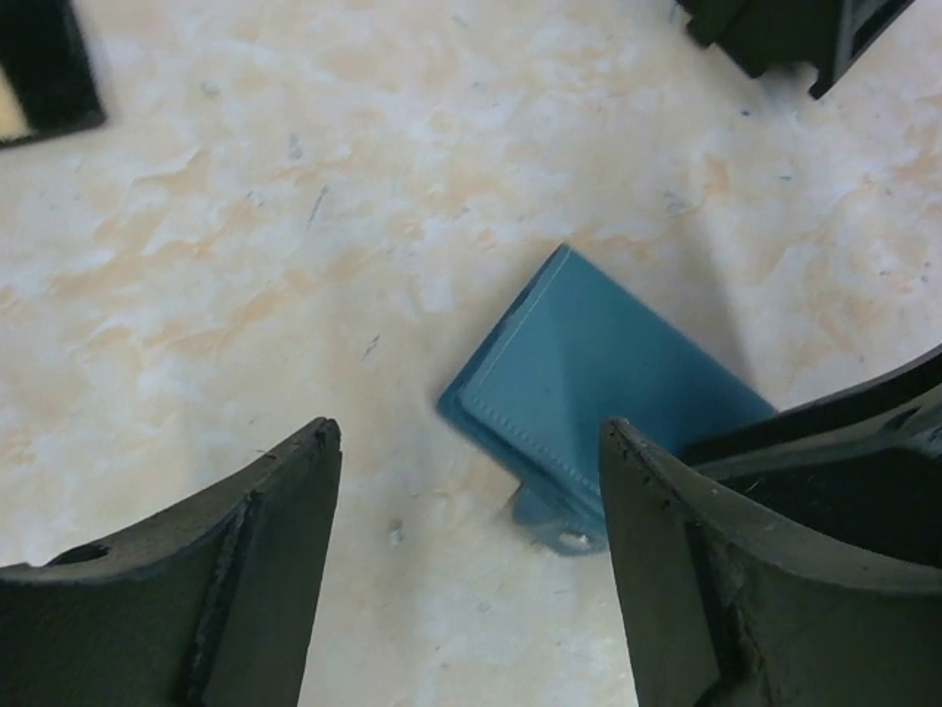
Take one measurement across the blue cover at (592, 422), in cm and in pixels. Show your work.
Physical span ≈ 8.9 cm
Opposite edges: (515, 520), (668, 326)
Span in pixels = √((668 - 515)² + (520 - 326)²) = 247 px
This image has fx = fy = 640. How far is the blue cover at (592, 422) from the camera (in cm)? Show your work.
Distance from the camera = focal length · physical span / span in pixels = 640 · 8.9 / 247 = 23.1 cm
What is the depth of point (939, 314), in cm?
27.9
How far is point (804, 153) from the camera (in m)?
0.285
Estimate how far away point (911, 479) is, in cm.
13.9
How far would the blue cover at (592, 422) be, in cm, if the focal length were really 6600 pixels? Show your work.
Distance from the camera = focal length · physical span / span in pixels = 6600 · 8.9 / 247 = 237.8 cm
